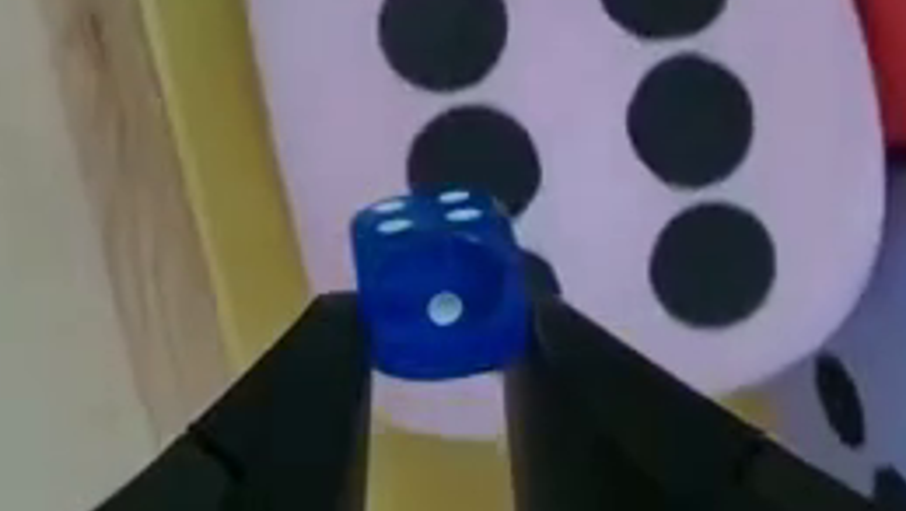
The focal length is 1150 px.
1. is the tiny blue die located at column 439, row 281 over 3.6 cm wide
Nope.
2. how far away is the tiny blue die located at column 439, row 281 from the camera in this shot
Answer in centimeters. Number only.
10.0
